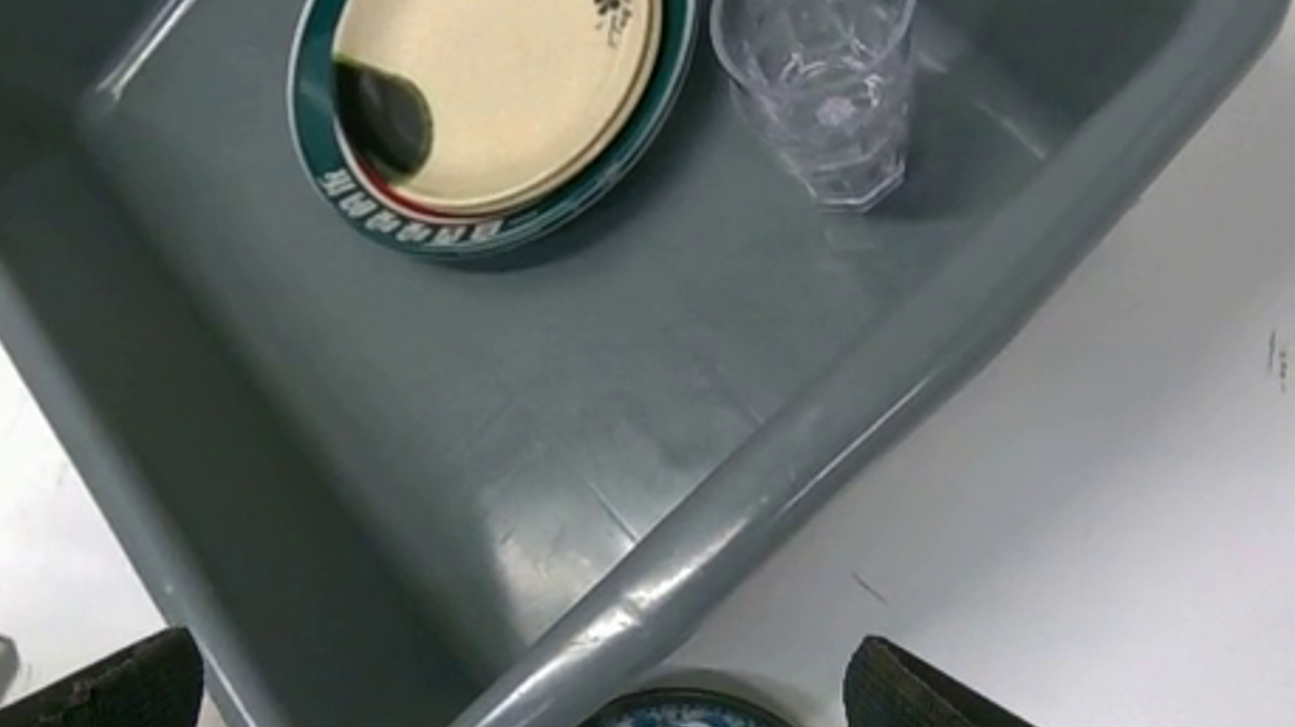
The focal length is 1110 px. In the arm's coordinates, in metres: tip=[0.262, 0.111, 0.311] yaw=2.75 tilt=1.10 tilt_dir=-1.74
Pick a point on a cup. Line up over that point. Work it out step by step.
Cup: pixel (815, 1)
Going straight down, the gripper lands at: (872, 700)
Gap right in the picture ≈ 0.007 m (measured in the arm's xy plane; from this camera angle, the point appears left of the landing spot)
Gap up in the picture ≈ 0.231 m
Picture right, in the arm's axes = (cos(yaw), sin(yaw)) = (cos(2.75), sin(2.75)) = (-0.924, 0.382)
Picture up, in the arm's axes = (-sin(yaw), cos(yaw)) = (-0.382, -0.924)
Move = gap right · picture right + gap up · picture up = 0.007 · (-0.924, 0.382) + 0.231 · (-0.382, -0.924) = (-0.095, -0.211) m
Target = tip + move = (0.262, 0.111) + (-0.095, -0.211) = (0.167, -0.100) m
Length of the move = √((-0.095)² + (-0.211)²) = 0.231 m
Lined up to begin with (within 0.02 m)? 0.231 ≥ 0.02, so no
